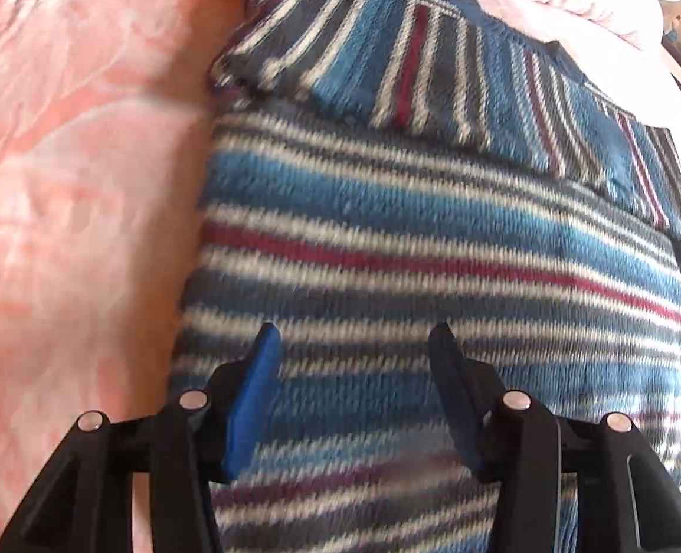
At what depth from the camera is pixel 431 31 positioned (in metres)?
0.227

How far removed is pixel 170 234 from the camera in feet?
0.530

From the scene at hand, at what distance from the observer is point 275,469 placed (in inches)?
5.37

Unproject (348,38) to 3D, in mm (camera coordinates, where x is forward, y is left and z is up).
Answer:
(204, -4, 158)

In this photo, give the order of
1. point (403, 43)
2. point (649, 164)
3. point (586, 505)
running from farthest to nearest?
point (649, 164), point (403, 43), point (586, 505)

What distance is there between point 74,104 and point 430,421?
0.883 feet

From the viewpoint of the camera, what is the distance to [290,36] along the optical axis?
0.183 metres

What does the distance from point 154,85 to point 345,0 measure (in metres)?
0.152

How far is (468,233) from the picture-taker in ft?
0.646

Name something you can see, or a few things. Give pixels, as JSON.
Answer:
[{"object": "pink bed", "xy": [29, 182]}]

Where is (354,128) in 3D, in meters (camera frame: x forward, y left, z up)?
(0.193, -0.007, 0.084)

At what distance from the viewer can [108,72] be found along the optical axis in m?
0.169

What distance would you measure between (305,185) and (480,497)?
190 millimetres

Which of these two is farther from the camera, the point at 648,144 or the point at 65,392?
the point at 648,144

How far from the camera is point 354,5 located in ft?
0.700

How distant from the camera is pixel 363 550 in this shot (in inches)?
5.44

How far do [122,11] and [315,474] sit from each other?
32.4cm

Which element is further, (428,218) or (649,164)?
(649,164)
